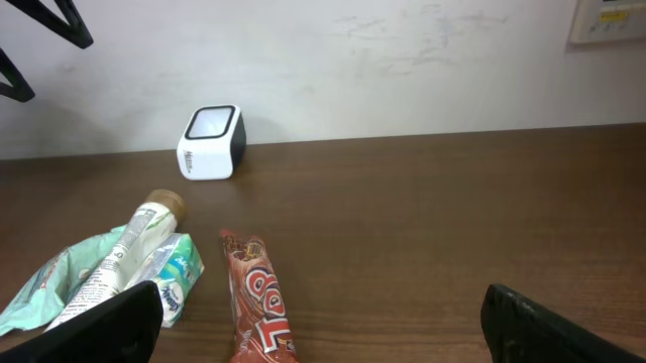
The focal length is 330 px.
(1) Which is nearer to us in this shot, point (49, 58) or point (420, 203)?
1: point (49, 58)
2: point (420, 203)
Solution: 2
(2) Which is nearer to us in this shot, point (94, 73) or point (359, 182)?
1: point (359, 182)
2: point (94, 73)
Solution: 1
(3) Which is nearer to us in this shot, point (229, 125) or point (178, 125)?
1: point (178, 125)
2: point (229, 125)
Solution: 2
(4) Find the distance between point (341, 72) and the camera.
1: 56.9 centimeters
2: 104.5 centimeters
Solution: 1
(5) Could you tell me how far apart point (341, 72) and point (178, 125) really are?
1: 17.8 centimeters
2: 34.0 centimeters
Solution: 2
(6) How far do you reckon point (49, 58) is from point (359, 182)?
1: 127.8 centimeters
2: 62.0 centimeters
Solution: 2
